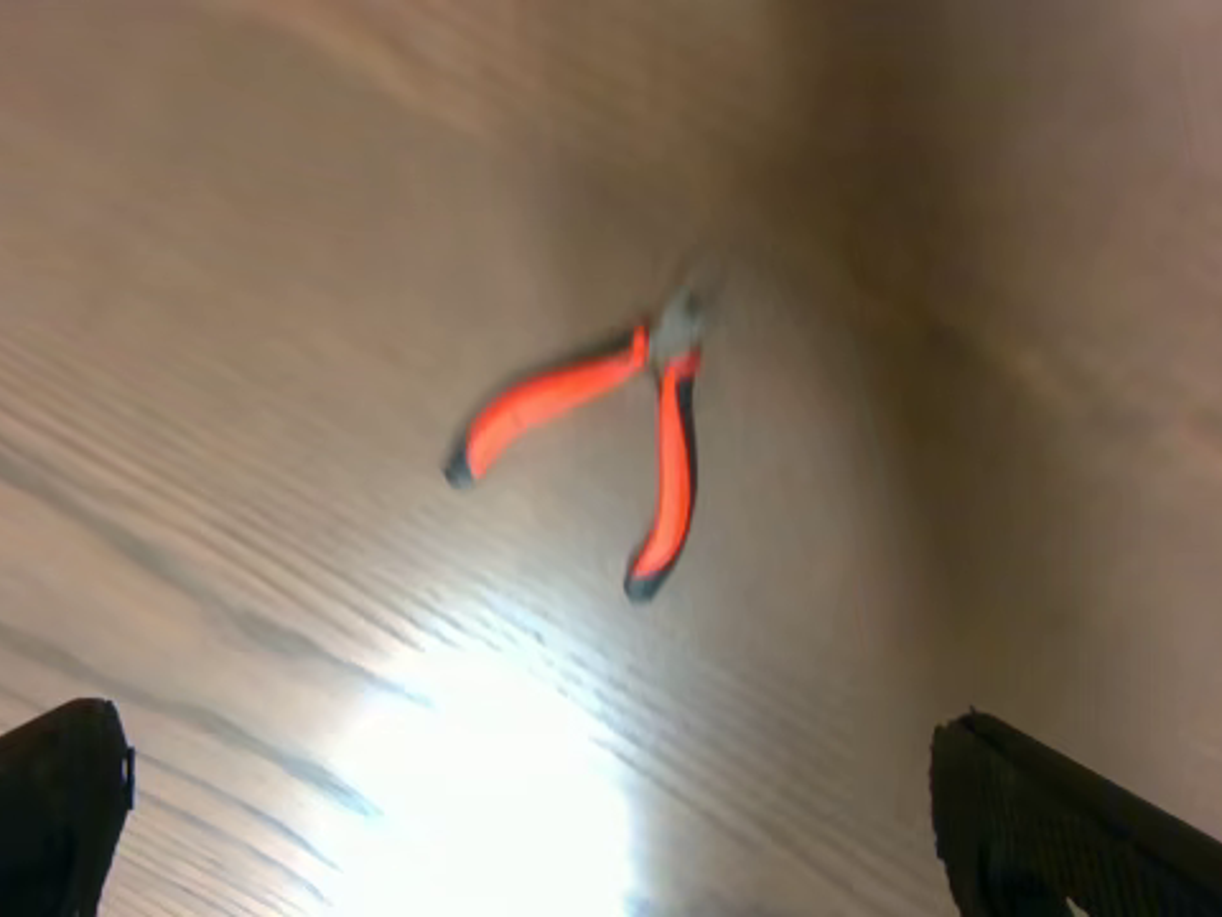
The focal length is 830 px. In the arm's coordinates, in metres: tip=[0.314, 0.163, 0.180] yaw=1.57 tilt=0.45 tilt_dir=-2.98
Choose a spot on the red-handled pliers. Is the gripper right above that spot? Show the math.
Red-handled pliers: at (660, 345)
Spot straight below the gripper: (573, 549)
Error right in the picture ≈ 0.029 m
Error up in the picture ≈ 0.071 m
Picture right, in the arm's axes = (cos(yaw), sin(yaw)) = (cos(1.57), sin(1.57)) = (0.001, 1.000)
Picture up, in the arm's axes = (-sin(yaw), cos(yaw)) = (-1.000, 0.001)
Move = error right × picture right + error up × picture up = 0.029 × (0.001, 1.000) + 0.071 × (-1.000, 0.001) = (-0.071, 0.029) m
New position = tip + move = (0.314, 0.163) + (-0.071, 0.029) = (0.243, 0.192) m
Distance to move = √((-0.071)² + 0.029²) = 0.077 m
Lined up (within 0.02 m)? 0.077 ≥ 0.02, so no
